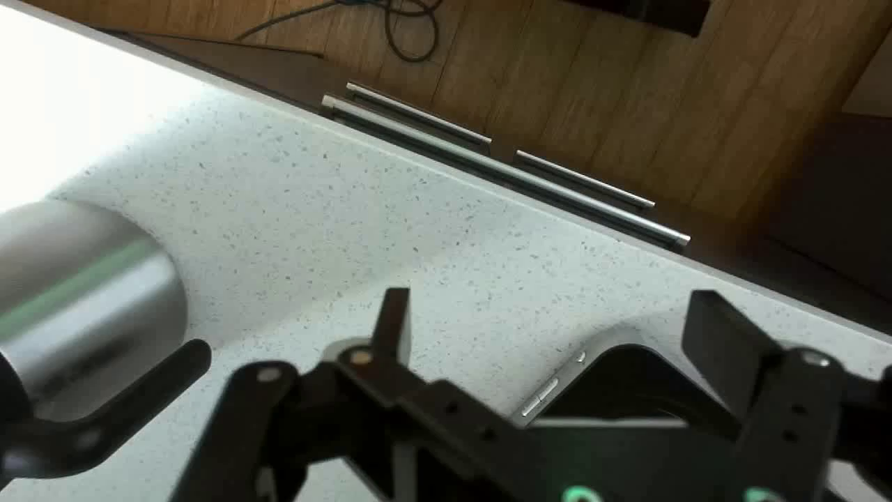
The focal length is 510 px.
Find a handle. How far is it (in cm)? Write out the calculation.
Location: (336, 105)
Opposite edges: (323, 100), (686, 243)
Size in the image = √((686 - 323)² + (243 - 100)²) = 390 px
Physical size ≈ 32.4 cm
Depth = focal length × physical size / size in the image = 510 × 32.4 / 390 = 42.4 cm
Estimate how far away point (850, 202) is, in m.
1.041
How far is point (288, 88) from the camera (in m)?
0.465
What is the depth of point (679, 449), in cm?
9.0
